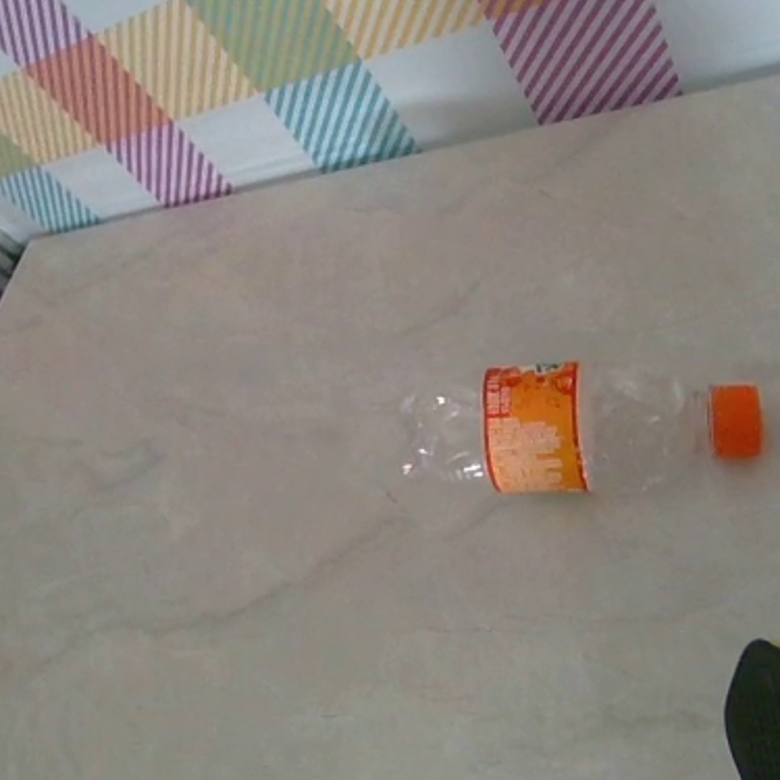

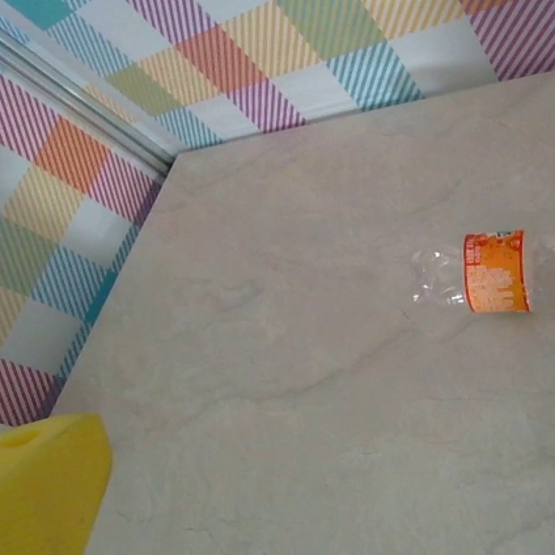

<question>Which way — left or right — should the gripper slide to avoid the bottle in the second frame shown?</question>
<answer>Left</answer>
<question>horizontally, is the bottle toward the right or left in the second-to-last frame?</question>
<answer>Right</answer>
